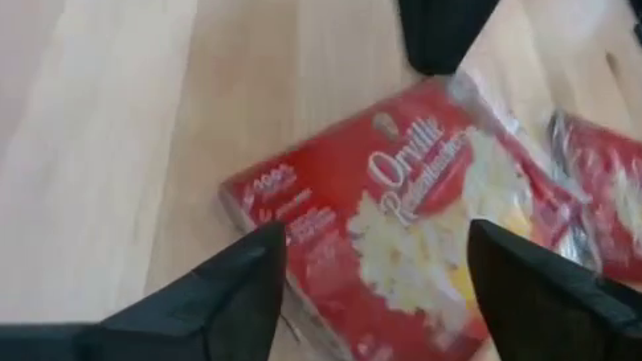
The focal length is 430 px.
What depth would a depth sensor at the camera report for pixel (343, 258)?
Options: 7 centimeters | 15 centimeters
15 centimeters

What's the as-the-crow-flies distance from pixel (84, 28) to pixel (470, 3)?
Options: 9 centimeters | 14 centimeters | 6 centimeters
14 centimeters

Does the camera see pixel (470, 3) from a shorter distance than pixel (400, 261)?
Options: No | Yes
Yes

